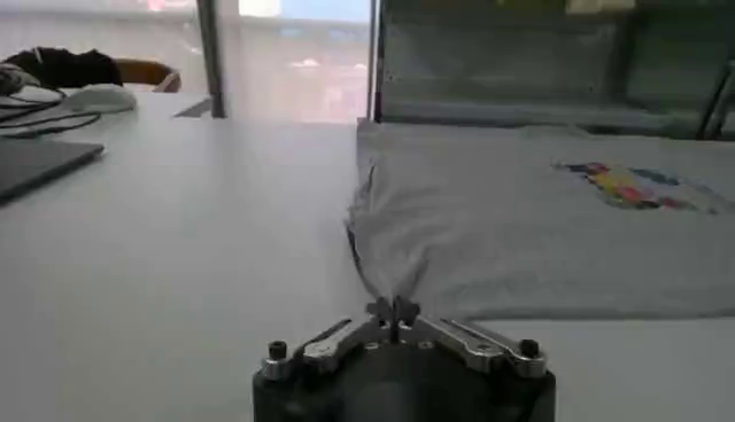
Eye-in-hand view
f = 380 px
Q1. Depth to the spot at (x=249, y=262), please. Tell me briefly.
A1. Approximately 26.2cm.

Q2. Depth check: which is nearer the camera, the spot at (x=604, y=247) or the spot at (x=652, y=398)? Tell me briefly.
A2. That's the spot at (x=652, y=398).

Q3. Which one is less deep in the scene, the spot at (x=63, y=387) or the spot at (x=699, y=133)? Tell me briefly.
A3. The closer one is the spot at (x=63, y=387).

